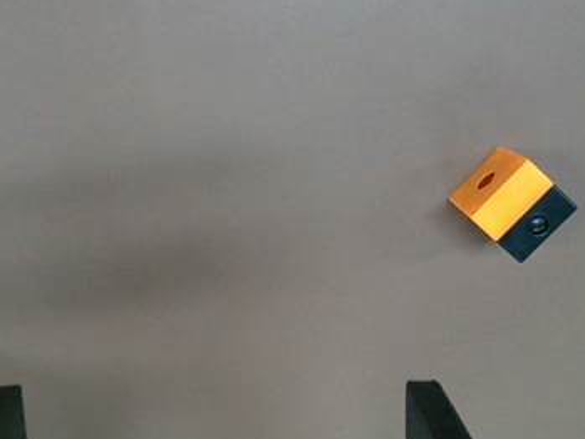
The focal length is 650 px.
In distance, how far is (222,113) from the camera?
0.619 meters

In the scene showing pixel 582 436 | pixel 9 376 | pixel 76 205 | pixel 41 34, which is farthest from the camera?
pixel 582 436

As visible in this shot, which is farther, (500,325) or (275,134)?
(500,325)

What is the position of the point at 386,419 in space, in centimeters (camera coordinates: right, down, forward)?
(9.8, 21.1, 71.5)

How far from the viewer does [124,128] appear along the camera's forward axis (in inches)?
24.40

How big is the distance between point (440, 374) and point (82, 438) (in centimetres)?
38.6

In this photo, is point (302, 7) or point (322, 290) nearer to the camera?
point (302, 7)

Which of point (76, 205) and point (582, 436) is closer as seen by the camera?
point (76, 205)

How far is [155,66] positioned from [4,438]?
1.666ft

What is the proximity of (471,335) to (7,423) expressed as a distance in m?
0.609

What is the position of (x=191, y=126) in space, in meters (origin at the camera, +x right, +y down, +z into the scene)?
(-0.098, -0.091, 0.622)

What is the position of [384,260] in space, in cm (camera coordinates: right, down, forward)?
(9.2, 4.0, 66.6)

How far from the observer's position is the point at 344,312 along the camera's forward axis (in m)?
0.680

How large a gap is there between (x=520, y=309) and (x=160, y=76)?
433mm

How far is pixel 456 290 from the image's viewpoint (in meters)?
0.678

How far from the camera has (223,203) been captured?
25.36 inches

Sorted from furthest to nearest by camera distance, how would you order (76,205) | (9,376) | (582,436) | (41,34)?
(582,436), (9,376), (76,205), (41,34)

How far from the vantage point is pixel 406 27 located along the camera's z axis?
0.603m

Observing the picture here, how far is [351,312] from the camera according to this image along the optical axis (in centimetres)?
68.1

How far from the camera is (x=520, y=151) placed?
0.640m

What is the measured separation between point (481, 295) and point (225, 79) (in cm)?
33.9

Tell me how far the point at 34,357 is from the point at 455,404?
445 millimetres

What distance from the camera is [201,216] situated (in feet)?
2.121
